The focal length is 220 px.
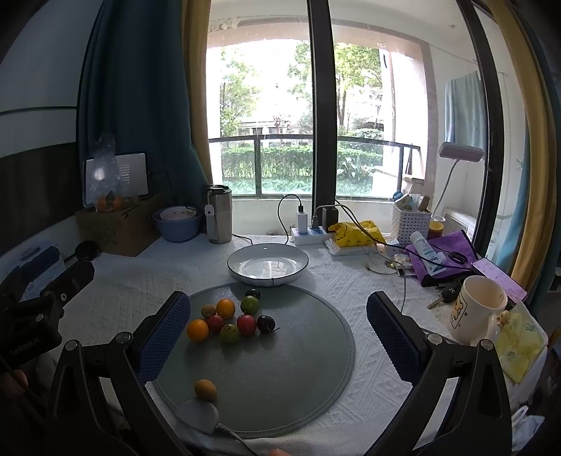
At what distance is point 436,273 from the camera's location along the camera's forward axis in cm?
36.9

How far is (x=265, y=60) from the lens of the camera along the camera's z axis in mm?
1049

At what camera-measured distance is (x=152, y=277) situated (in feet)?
1.438

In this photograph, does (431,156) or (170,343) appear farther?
(431,156)

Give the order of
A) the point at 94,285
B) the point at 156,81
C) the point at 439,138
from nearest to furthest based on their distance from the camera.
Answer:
the point at 94,285
the point at 156,81
the point at 439,138

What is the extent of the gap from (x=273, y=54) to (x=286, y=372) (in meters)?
1.507

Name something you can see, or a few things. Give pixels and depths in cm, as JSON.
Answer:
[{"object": "white bowl", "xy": [268, 268], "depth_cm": 48.7}, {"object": "worktop", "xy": [368, 280], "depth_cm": 42.5}, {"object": "round grey mat", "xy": [280, 368], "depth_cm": 24.4}]

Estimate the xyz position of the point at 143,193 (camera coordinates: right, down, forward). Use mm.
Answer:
(-444, -122, 612)

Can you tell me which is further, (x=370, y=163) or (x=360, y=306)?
(x=370, y=163)

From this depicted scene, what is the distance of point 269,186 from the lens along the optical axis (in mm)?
2038

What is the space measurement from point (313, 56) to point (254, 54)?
787 millimetres

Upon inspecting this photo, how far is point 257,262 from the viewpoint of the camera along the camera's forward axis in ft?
1.692

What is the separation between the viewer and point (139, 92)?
20.36 inches

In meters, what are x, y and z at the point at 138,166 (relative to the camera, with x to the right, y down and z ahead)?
(-0.475, -0.216, 0.607)

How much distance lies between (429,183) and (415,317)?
2.142 meters

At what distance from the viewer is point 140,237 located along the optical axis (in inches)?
21.27

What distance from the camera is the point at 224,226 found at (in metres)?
0.614

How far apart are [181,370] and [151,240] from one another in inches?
19.33
